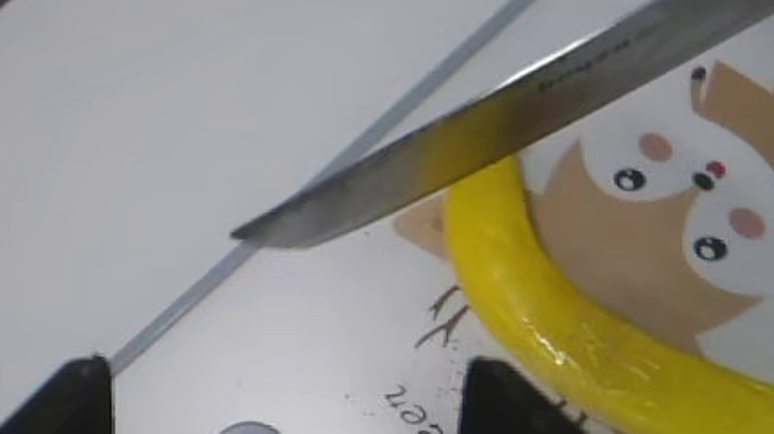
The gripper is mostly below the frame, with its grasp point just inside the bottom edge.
### L/R offset to the cutting board @ column 308, row 379 from the tips? Measure in centimeters. Reply in plain English.
Relative to the jaws, the side-to-side position of the cutting board @ column 308, row 379 is 1.3 cm right.

### Suppose you drive the end effector forward by 48 cm. Would you still come up short of the cutting board @ column 308, row 379? Reply YES or NO.
NO.

